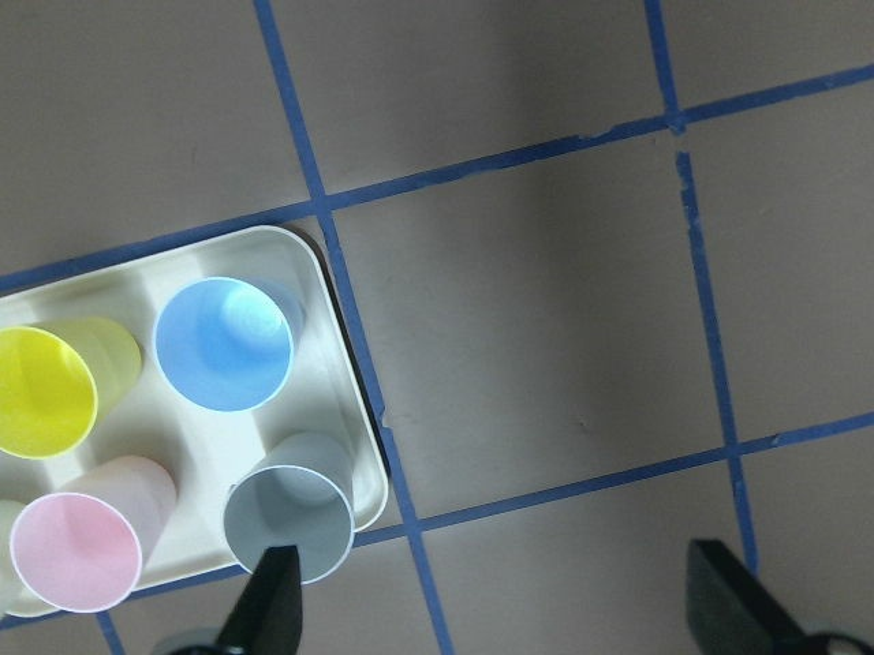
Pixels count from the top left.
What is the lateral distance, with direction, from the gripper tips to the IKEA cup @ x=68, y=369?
About 25.0 cm left, I think.
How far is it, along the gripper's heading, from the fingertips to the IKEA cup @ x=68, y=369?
Approximately 24.2 cm.
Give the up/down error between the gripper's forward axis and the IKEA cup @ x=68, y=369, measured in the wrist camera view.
Just 0.5 cm up.
